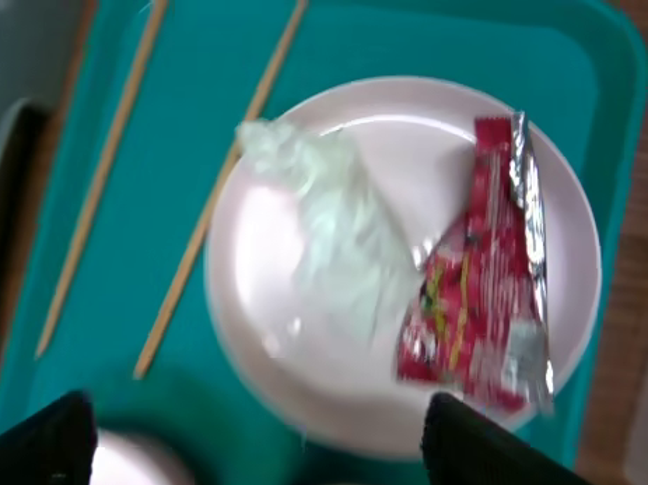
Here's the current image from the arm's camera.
**Question:** To push the teal plastic tray seen at column 549, row 53 out of the shot without it ever being centred, should the camera turn left or right?
**Answer:** Left.

**Question:** Which way, left or right, should the robot turn its wrist to bring the red printed snack wrapper seen at column 475, row 336 to the middle of the picture?
**Answer:** Right.

